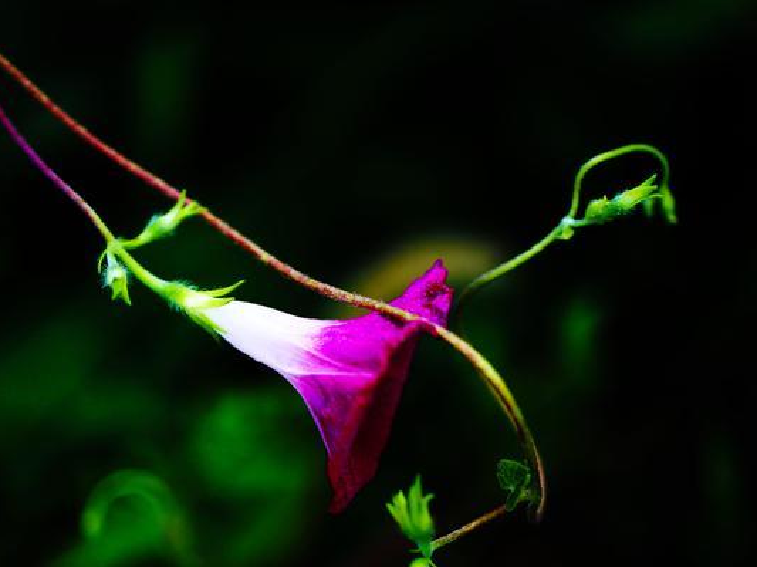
What's the straight distance from the flower trumpet shape near 340,370 over to the green bud near 165,222? A rough figure will do.
Answer: About 36 mm.
What's the straight distance from point 289,333 over to point 360,462? A rough figure will do.
Answer: About 29 mm.
What's the straight distance from point 355,445 over to point 250,324? A rough figure will do.
Answer: About 32 mm.
